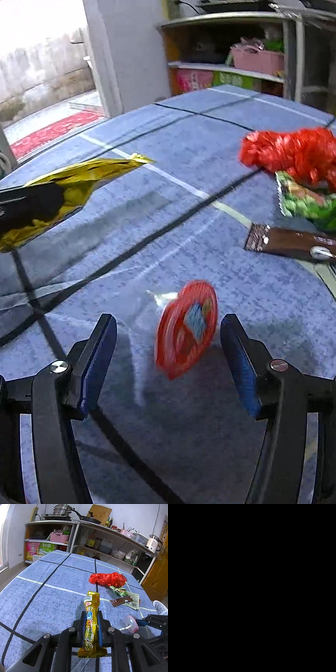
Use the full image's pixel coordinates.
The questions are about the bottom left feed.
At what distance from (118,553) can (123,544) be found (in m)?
0.245

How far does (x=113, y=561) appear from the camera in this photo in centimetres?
128.7

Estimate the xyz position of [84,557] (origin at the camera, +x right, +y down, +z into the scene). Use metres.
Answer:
(0.001, -0.193, 0.500)

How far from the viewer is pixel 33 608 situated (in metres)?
0.152

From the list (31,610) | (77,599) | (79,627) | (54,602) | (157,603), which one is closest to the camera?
(79,627)

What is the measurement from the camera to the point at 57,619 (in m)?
0.152

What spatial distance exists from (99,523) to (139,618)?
105.9 cm

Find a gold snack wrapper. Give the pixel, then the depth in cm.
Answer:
[91, 620], 9.9 cm

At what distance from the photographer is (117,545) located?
111.7 centimetres

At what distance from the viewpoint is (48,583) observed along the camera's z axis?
22.7 cm

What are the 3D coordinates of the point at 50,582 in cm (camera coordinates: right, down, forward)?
(-10.2, -1.8, 23.5)

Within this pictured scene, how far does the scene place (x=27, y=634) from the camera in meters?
0.105

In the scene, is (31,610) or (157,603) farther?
(157,603)

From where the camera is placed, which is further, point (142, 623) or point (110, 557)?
point (110, 557)

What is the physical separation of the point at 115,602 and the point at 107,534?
1.155m

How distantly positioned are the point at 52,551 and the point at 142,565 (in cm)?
131.7

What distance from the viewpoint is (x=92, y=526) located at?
73.6 centimetres

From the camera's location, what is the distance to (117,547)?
1.140 metres
